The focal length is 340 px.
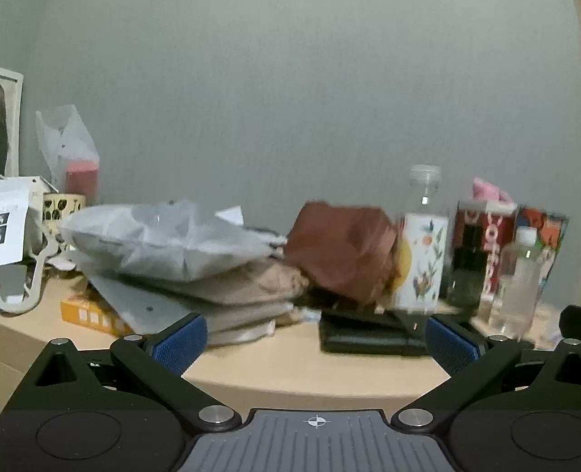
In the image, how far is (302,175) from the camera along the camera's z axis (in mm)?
602

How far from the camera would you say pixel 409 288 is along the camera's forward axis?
1.208 ft

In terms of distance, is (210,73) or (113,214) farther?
(210,73)

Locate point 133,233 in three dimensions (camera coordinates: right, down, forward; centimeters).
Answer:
(-11.9, -0.2, 23.7)

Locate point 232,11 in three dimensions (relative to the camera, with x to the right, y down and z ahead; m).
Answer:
(-0.126, -0.452, 0.566)

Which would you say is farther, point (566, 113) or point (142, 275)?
point (566, 113)

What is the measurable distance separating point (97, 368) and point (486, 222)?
0.531 meters

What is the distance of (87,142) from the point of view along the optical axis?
52.5cm

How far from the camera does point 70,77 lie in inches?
23.77

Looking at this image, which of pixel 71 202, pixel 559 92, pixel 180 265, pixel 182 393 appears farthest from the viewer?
pixel 559 92

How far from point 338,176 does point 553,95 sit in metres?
0.541

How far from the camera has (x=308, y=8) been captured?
21.91 inches

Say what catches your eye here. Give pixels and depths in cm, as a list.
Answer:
- tabletop (266, 363): 25.8 cm
- brown bag (344, 249): 37.8 cm

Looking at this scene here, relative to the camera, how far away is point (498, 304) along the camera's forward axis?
1.096 feet

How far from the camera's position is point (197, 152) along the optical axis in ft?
1.997

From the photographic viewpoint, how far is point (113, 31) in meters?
0.585

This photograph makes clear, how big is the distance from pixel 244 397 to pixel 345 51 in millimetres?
593

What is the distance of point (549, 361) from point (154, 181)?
66.4 centimetres
